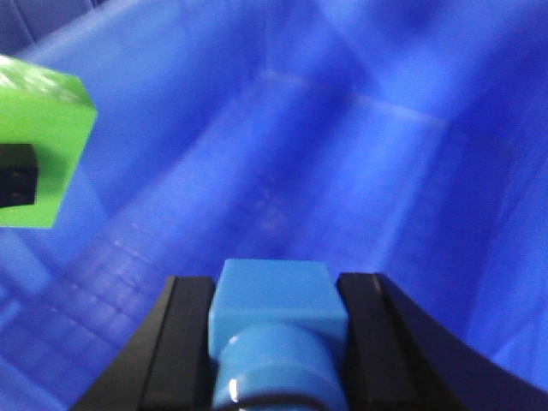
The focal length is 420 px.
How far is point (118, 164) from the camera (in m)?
0.363
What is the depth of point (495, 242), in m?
0.339
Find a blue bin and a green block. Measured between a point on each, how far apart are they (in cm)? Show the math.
Blue bin: pixel (282, 171), depth: about 41.9 cm
Green block: pixel (43, 150), depth: about 17.8 cm
Difference across the image: about 10.5 cm
Depth difference = 41.9 - 17.8 = 24.1 cm
Distance = sqrt(difference across the image^2 + depth difference^2) = sqrt(10.5^2 + 24.1^2) = 26.3 cm
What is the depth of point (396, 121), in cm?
44.9
